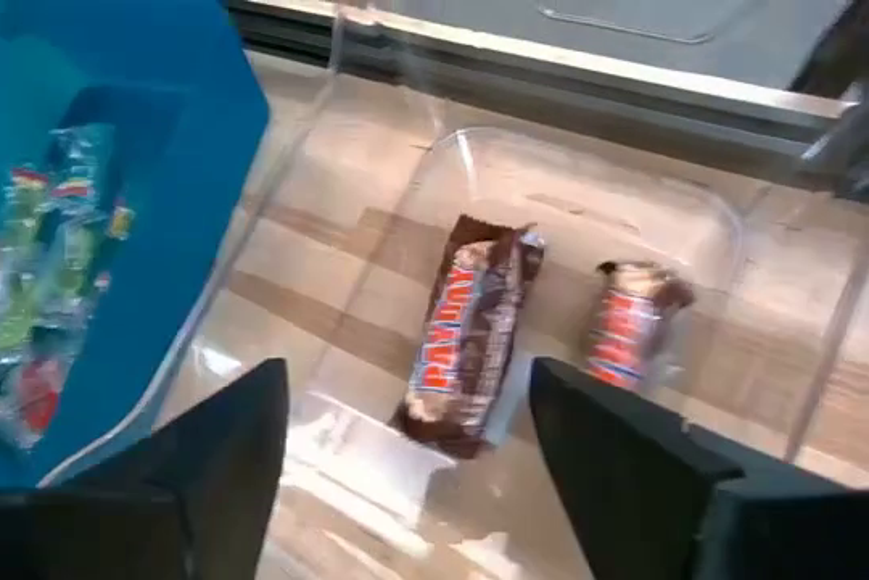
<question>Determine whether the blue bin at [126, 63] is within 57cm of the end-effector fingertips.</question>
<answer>Yep.</answer>
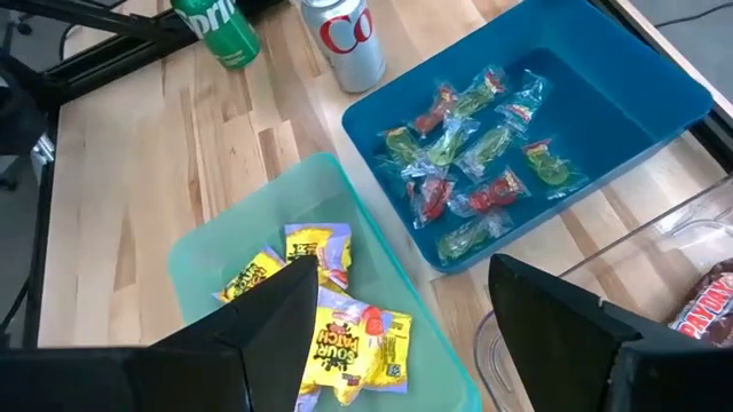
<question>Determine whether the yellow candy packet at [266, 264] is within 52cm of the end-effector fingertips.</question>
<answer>Yep.</answer>
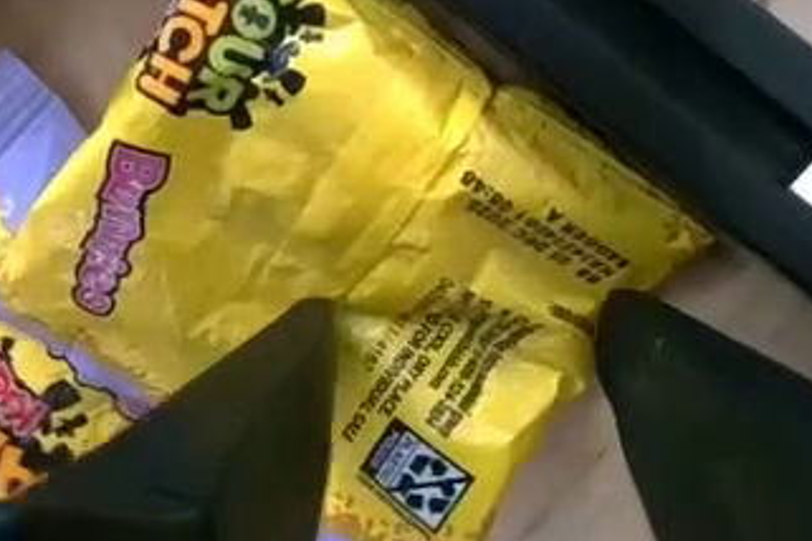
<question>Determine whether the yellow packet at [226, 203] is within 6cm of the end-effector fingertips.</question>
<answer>Yep.</answer>
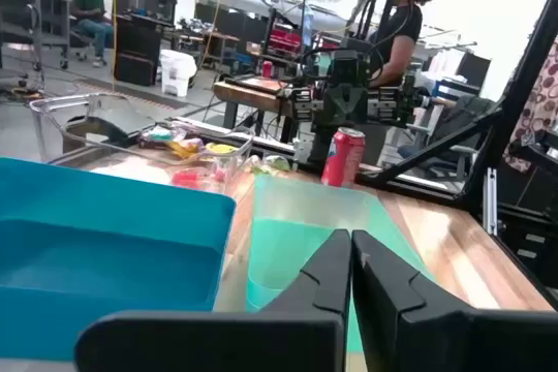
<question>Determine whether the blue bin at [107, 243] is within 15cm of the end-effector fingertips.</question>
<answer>Nope.</answer>
